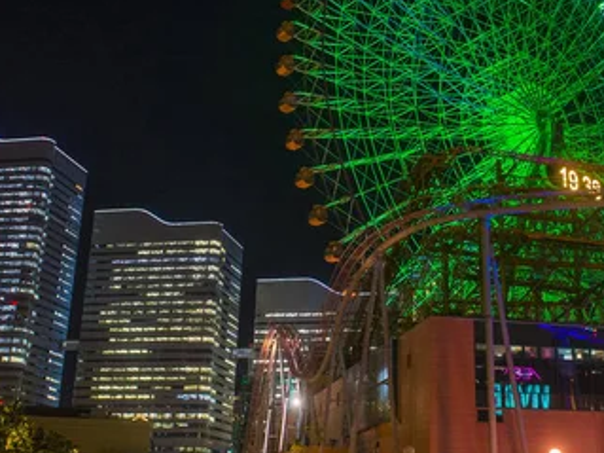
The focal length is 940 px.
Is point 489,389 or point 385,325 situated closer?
point 489,389

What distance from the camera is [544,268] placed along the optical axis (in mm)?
61981

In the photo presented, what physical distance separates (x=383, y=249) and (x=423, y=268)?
9466 millimetres

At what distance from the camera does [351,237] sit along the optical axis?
193 feet

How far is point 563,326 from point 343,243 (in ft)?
47.6

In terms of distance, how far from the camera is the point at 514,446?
162 feet

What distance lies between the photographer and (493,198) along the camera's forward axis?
4668 centimetres

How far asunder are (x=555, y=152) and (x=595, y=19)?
963cm

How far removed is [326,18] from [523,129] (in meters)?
14.3

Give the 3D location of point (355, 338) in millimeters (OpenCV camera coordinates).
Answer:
(4163, 8639, 73873)

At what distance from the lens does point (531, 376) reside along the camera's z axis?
52.6m

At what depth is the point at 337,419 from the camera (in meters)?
74.9

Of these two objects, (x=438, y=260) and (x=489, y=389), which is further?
(x=438, y=260)

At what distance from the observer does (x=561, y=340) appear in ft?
176

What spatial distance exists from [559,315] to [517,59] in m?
20.7

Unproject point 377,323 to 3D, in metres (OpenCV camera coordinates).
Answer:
(5.50, 6.94, 68.44)

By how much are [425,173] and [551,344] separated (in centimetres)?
1252

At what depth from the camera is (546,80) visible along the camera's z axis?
57.3m

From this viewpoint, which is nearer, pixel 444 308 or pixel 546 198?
pixel 546 198

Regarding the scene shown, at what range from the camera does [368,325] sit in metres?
59.2

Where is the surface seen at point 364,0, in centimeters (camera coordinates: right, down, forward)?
(365, -1321, 5454)
